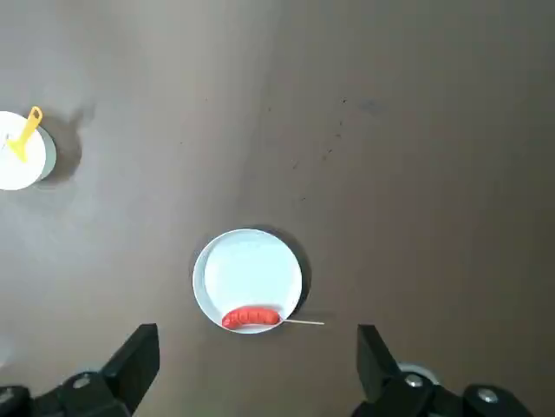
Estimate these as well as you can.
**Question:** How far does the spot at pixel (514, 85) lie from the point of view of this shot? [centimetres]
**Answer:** Maybe 53.5 cm.

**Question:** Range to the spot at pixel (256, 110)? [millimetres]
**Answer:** It's about 544 mm away.

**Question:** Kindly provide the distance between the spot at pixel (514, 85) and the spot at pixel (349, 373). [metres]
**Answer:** Roughly 0.561 m in a straight line.

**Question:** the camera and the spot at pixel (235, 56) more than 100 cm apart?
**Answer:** No

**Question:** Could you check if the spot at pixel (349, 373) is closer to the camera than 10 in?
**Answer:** No

